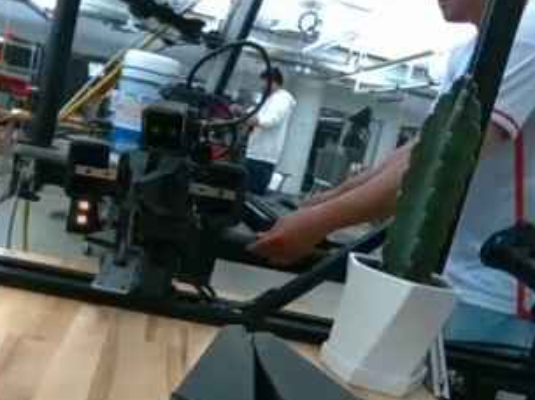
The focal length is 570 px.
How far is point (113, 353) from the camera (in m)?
0.68
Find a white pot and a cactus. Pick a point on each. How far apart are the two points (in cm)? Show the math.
White pot: at (393, 314), depth ≈ 73.2 cm
Cactus: at (435, 179), depth ≈ 68.5 cm
Gap across the image ≈ 17.2 cm
Depth gap = 73.2 - 68.5 = 4.7 cm
Straight-line distance = √(gap across the image² + depth gap²) = √(17.2² + 4.7²) = 17.8 cm
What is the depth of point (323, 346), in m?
0.84
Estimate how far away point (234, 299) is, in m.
0.94
